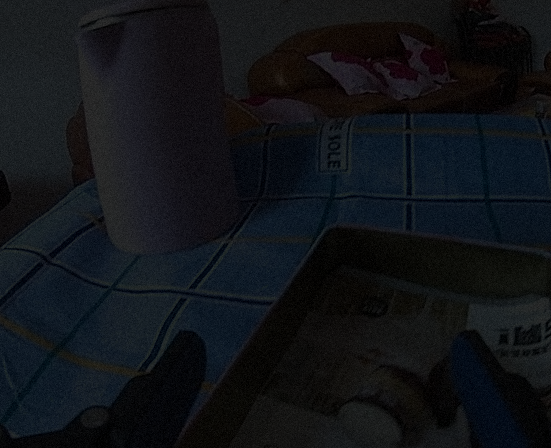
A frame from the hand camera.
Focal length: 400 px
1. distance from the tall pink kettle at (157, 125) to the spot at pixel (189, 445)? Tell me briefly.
Around 24.1cm.
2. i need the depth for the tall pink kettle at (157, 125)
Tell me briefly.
It's about 30.3cm away.
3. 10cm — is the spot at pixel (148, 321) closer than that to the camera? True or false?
False.
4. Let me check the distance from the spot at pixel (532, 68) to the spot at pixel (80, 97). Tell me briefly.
Looks like 406.4cm.
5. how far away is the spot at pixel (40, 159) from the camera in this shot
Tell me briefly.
Around 180.2cm.
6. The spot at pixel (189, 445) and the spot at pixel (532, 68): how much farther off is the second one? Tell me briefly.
Looks like 313.7cm.
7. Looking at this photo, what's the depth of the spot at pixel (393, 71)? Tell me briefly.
About 235.4cm.
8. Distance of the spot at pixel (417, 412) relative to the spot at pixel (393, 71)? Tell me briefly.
approx 254.3cm
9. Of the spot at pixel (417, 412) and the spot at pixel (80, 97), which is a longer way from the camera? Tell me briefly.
The spot at pixel (80, 97) is further.
